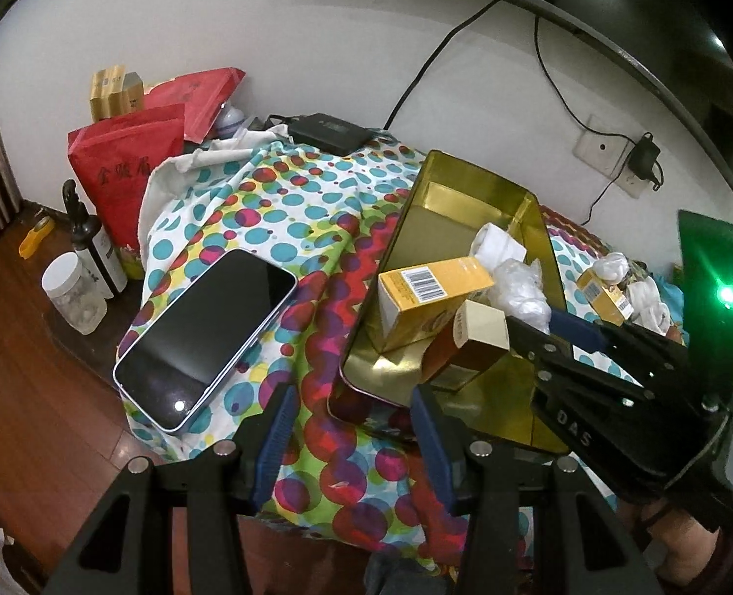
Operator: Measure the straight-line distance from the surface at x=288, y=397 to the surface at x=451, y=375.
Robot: Straight line: 4.3in.
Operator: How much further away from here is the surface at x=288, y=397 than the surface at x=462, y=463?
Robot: Looks like 1.3in.
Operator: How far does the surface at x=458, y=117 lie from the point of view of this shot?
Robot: 15.4in, roughly.
